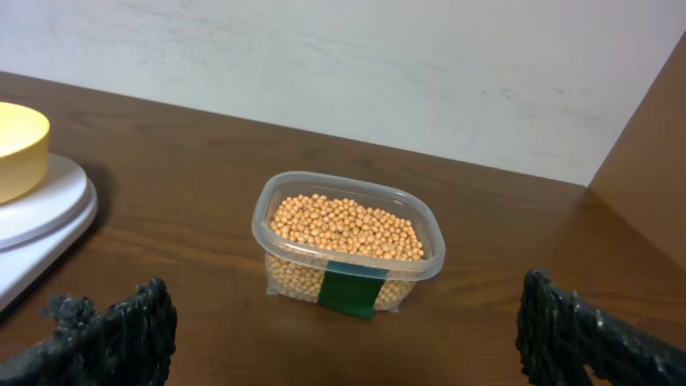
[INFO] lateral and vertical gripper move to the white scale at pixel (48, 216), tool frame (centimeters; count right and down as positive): [-23, 6]
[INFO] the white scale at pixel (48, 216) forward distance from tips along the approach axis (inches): 7
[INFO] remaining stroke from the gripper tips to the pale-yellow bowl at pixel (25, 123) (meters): 0.23
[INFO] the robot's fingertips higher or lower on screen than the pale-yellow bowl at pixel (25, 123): lower
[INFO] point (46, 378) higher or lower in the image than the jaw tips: lower
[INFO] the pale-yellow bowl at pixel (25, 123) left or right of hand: left
